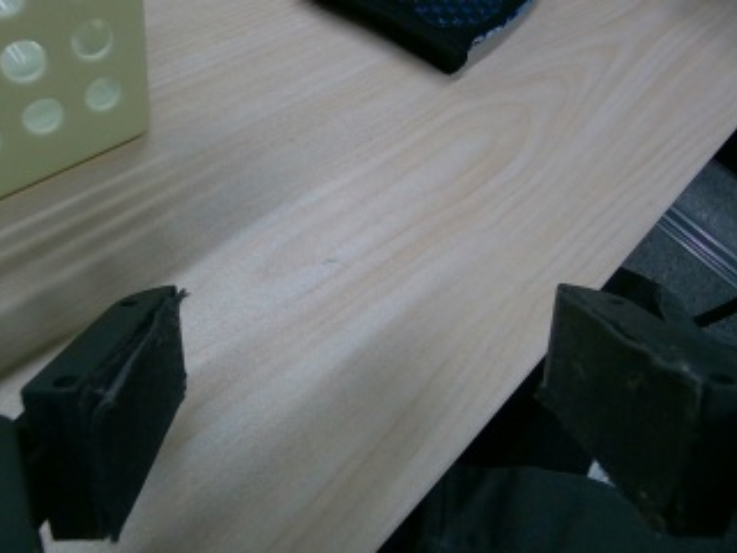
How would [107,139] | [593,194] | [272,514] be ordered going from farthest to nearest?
1. [593,194]
2. [107,139]
3. [272,514]

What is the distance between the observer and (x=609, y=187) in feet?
0.613

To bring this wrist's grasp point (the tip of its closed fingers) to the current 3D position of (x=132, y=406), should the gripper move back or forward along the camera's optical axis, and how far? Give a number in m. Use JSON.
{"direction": "back", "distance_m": 0.045}

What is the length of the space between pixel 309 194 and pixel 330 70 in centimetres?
5.7

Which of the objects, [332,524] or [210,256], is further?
[210,256]

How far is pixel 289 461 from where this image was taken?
110 millimetres

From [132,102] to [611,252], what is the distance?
6.03 inches

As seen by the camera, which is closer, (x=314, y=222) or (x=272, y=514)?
(x=272, y=514)

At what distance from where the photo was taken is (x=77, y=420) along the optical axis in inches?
2.28

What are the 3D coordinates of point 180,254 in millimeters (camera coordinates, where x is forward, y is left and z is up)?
(127, 49, 6)

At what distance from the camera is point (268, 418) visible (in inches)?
4.47

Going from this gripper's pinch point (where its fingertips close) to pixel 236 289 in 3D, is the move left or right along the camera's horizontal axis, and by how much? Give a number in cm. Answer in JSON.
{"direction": "left", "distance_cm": 3.4}

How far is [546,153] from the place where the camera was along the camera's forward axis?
18.6cm

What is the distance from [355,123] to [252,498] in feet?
0.390

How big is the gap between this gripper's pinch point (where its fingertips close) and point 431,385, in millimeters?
30

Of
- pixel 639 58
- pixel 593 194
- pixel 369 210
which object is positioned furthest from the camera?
pixel 639 58

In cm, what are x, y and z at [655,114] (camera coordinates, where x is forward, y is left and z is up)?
(21.7, -11.9, 6.8)

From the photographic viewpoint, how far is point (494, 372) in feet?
0.448

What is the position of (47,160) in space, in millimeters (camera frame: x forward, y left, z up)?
(118, 80, 29)

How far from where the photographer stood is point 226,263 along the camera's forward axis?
5.09 inches

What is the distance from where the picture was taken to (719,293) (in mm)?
1065

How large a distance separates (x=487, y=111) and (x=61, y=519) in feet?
0.585

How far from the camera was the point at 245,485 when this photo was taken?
0.105 meters

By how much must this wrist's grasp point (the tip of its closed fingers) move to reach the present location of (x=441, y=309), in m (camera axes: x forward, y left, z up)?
(0.027, -0.020, -0.002)

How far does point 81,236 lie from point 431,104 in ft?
0.408

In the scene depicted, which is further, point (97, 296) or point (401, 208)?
point (401, 208)

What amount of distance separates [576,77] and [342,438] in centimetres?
18.2
